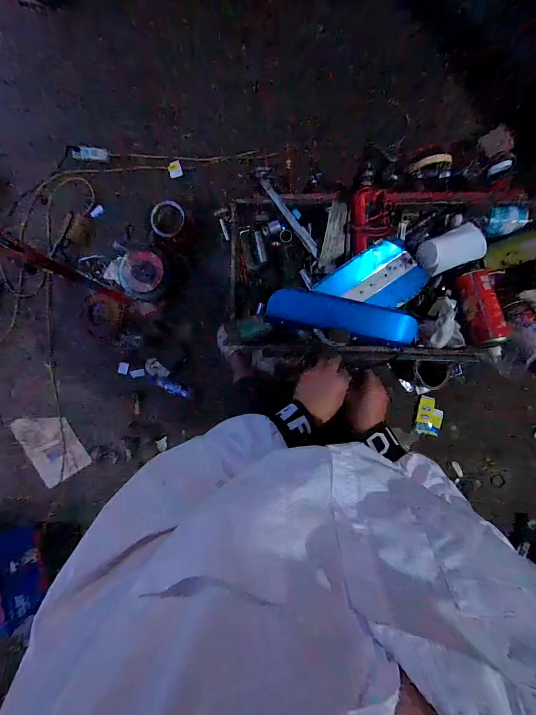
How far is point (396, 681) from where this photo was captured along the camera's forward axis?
152 millimetres

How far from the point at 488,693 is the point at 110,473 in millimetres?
329

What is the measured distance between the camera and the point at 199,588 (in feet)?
0.61

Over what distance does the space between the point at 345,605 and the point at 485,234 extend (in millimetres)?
757

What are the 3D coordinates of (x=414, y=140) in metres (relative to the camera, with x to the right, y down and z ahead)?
(0.328, -0.484, 0.651)

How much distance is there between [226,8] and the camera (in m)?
0.51

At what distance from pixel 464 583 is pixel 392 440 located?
0.905 feet

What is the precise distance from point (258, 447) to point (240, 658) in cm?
23.7

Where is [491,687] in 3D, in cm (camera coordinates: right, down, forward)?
(11.5, 17.0, 15.0)

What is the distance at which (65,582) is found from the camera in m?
0.22

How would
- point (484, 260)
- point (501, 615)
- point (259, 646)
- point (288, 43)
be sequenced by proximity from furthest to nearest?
1. point (484, 260)
2. point (288, 43)
3. point (501, 615)
4. point (259, 646)

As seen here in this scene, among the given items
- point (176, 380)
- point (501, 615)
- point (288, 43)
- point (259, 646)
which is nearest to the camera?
point (259, 646)

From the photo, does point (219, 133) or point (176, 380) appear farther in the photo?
point (219, 133)

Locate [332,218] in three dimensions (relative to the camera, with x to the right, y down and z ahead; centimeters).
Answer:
(14.3, -30.8, 64.5)

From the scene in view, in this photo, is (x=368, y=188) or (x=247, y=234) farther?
(x=247, y=234)

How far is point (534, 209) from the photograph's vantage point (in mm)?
611

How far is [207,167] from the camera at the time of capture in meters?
0.64

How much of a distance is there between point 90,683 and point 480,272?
807mm

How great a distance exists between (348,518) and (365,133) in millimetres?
770

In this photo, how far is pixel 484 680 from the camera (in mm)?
152

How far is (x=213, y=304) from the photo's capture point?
669 millimetres

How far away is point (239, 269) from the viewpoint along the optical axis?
710 millimetres

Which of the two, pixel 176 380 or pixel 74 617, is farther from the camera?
pixel 176 380
